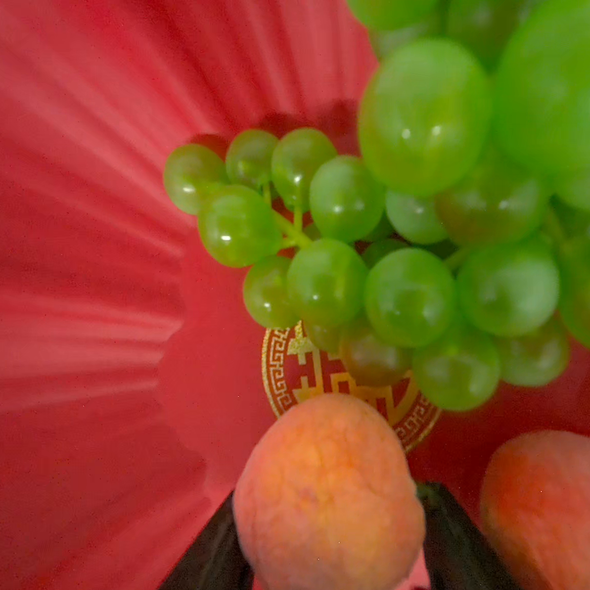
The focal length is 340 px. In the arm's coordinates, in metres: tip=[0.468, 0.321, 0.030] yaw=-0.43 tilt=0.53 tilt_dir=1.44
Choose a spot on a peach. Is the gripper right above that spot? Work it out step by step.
Peach: at (328, 505)
Spot straight below the gripper: (339, 501)
Error right in the image ≈ 0.003 m
Error up in the image ≈ 0.016 m
Image right, in the arm's axes = (cos(yaw), sin(yaw)) = (cos(-0.43), sin(-0.43)) = (0.909, -0.417)
Image up, in the arm's axes = (-sin(yaw), cos(yaw)) = (0.417, 0.909)
Move = error right × image right + error up × image up = 0.003 × (0.909, -0.417) + 0.016 × (0.417, 0.909) = (0.009, 0.013) m
Goal = tip + move = (0.468, 0.321) + (0.009, 0.013) = (0.477, 0.334) m
Distance to move = √(0.009² + 0.013²) = 0.016 m
Lined up (within 0.02 m)? 0.016 < 0.02, so yes
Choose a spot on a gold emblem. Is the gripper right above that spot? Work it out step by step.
Gold emblem: at (277, 372)
Spot straight below the gripper: (339, 501)
Error right in the image ≈ -0.024 m
Error up in the image ≈ 0.031 m
Image right, in the arm's axes = (cos(yaw), sin(yaw)) = (cos(-0.43), sin(-0.43)) = (0.909, -0.417)
Image up, in the arm's axes = (-sin(yaw), cos(yaw)) = (0.417, 0.909)
Move = error right × image right + error up × image up = -0.024 × (0.909, -0.417) + 0.031 × (0.417, 0.909) = (-0.009, 0.038) m
Goal = tip + move = (0.468, 0.321) + (-0.009, 0.038) = (0.459, 0.359) m
Distance to move = √((-0.009)² + 0.038²) = 0.039 m
Lined up (within 0.02 m)? 0.039 ≥ 0.02, so no
